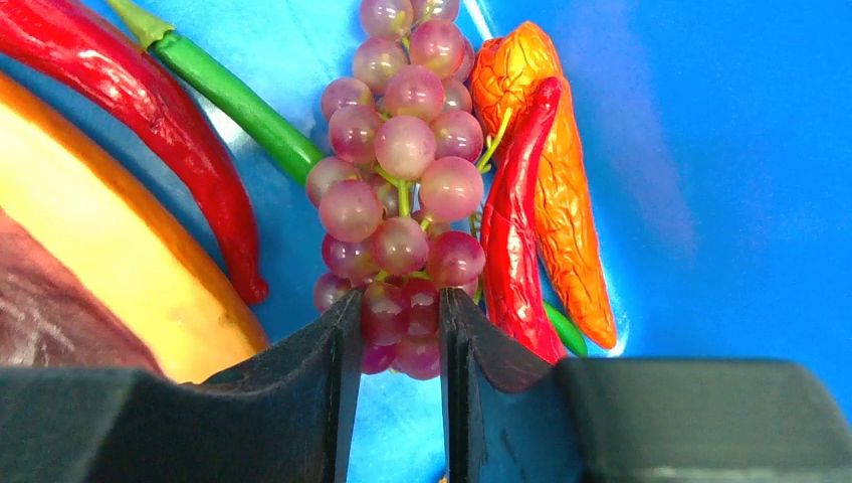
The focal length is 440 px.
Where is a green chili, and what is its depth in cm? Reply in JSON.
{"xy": [190, 62], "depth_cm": 13.1}
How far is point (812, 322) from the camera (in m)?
0.141
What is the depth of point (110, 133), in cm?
13.9
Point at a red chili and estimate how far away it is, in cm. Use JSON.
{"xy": [57, 37], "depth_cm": 11.0}
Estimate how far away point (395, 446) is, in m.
0.194
